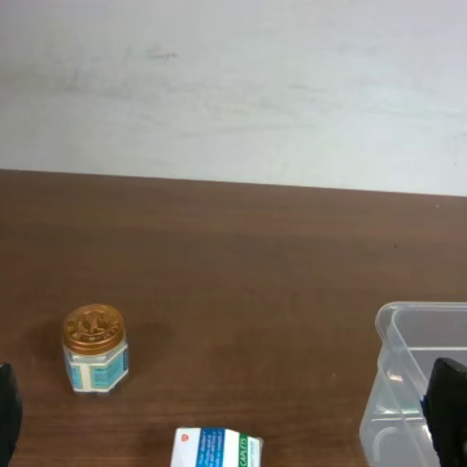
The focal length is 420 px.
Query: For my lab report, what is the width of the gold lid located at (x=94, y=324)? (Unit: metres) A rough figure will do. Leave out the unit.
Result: 0.04
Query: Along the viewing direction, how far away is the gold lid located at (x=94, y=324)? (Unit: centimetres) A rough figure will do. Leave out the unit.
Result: 28
